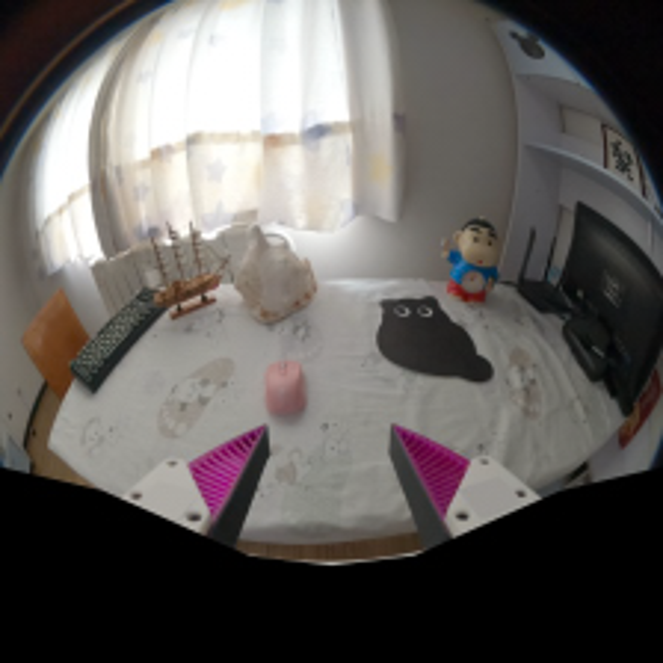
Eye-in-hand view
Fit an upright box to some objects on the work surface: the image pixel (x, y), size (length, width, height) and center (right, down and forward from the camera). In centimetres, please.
1. pink computer mouse: [285, 392]; [8.8, 5.9, 3.4]; [-7.4, 8.8, 40.7] cm

